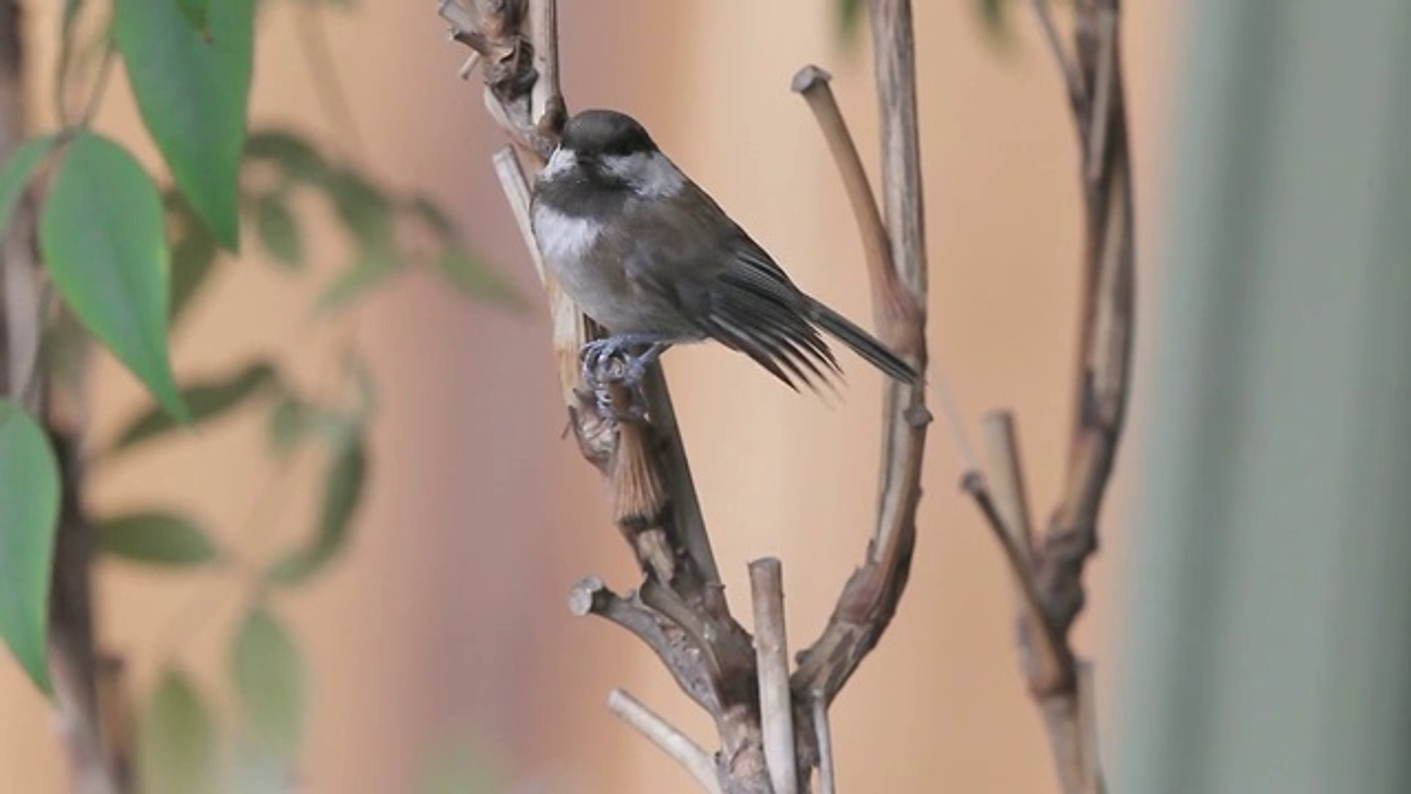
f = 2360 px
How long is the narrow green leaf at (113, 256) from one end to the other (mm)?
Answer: Approx. 76 mm
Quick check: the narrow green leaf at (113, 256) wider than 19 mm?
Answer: Yes
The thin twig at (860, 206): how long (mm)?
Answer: Approx. 76 mm
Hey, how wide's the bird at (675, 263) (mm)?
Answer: Approx. 53 mm
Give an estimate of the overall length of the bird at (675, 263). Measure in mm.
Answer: Approx. 104 mm
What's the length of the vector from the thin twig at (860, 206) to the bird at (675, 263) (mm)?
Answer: Approx. 57 mm
